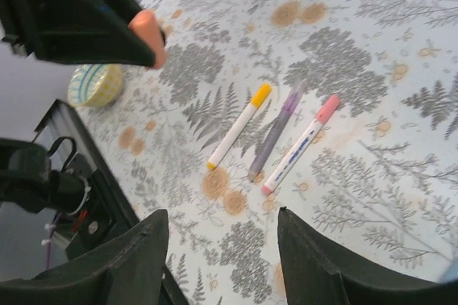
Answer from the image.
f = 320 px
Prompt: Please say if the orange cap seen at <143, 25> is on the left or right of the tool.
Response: left

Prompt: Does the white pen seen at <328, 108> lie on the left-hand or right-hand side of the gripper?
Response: right

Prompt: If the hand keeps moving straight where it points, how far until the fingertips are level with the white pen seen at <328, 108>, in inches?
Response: 7.0 inches

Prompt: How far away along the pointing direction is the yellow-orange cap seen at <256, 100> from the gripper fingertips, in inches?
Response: 9.1 inches

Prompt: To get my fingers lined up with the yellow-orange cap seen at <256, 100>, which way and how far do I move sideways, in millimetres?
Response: 37 millimetres to the right

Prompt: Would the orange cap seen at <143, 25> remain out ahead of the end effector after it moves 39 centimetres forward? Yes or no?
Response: no

